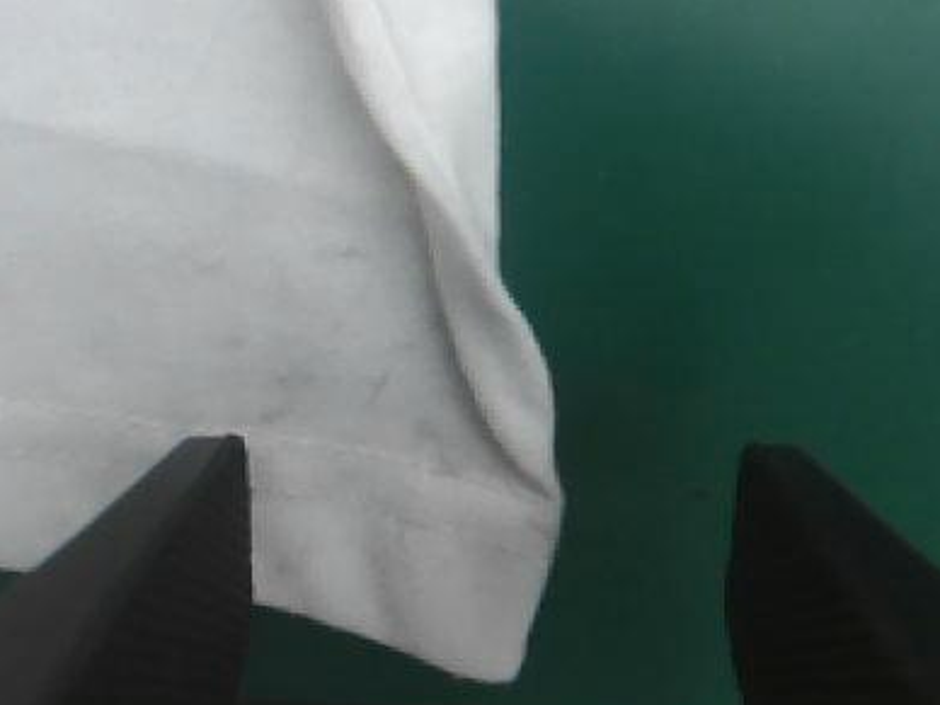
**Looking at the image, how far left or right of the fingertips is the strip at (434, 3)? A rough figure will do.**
Left 6mm

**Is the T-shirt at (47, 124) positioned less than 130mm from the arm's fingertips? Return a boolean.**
True

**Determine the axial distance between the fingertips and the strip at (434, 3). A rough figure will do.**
Around 15mm

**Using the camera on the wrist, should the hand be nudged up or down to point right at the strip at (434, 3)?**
Up

